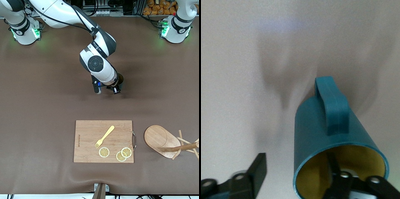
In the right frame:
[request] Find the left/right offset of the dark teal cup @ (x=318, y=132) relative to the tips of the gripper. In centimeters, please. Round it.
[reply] Something like 2 cm to the right.
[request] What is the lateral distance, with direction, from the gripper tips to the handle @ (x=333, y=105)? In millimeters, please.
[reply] Probably 29 mm to the right.
